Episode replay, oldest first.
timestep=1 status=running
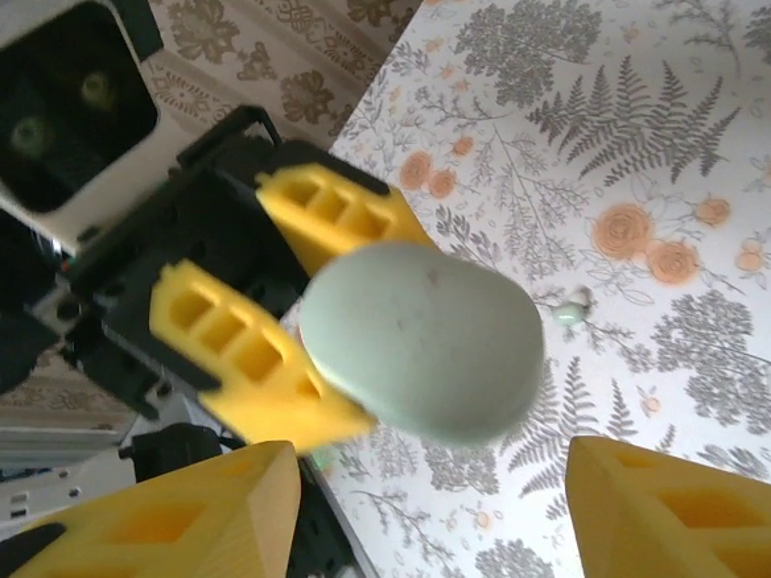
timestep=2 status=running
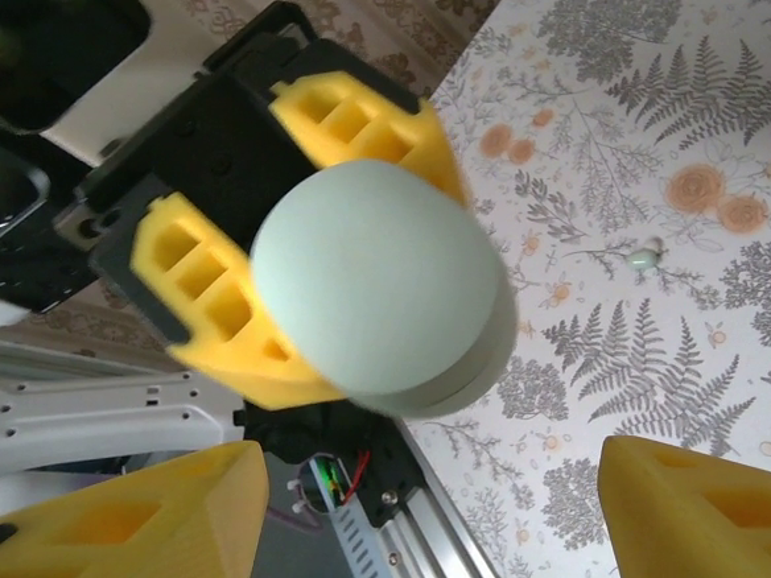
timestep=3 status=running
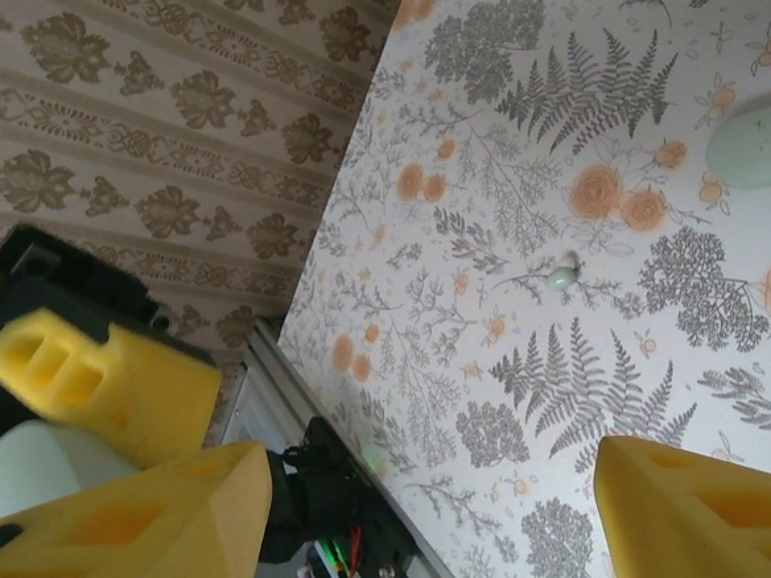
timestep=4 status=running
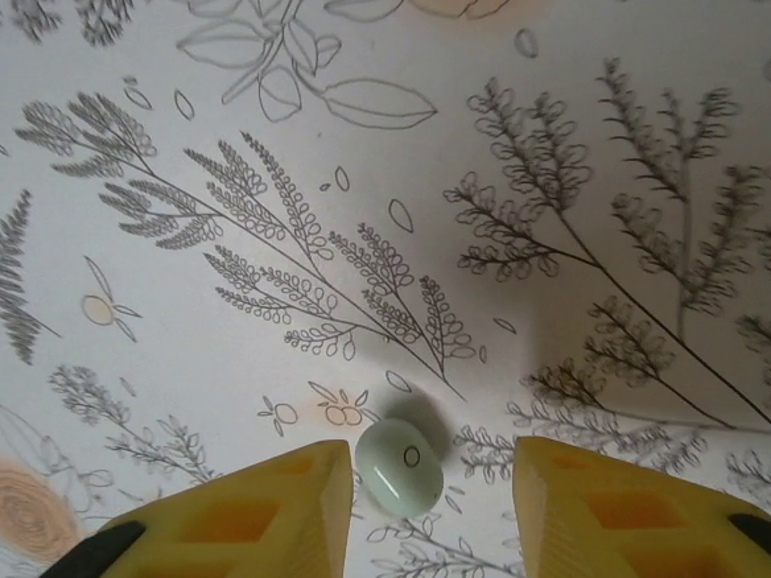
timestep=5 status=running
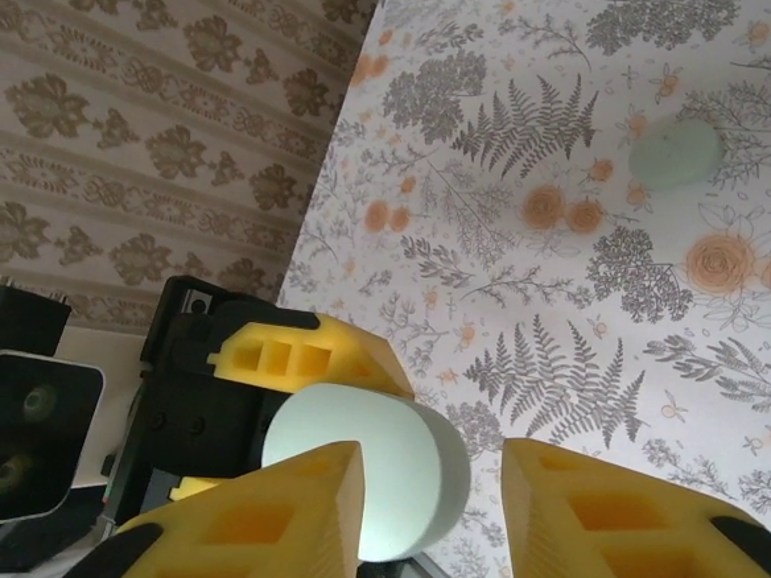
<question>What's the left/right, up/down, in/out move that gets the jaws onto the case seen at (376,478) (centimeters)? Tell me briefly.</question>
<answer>1.3 centimeters left, 3.1 centimeters down and 2.5 centimeters forward to reach the case seen at (376,478).</answer>
